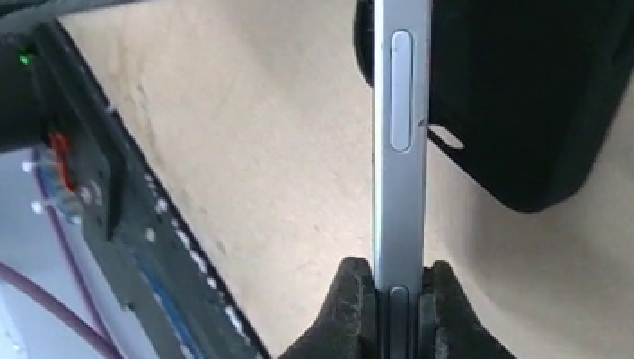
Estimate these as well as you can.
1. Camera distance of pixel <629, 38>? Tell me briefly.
The camera is 0.143 m from pixel <629, 38>.
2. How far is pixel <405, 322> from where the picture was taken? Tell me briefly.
About 0.107 m.
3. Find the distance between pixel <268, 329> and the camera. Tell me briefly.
Looks like 0.338 m.
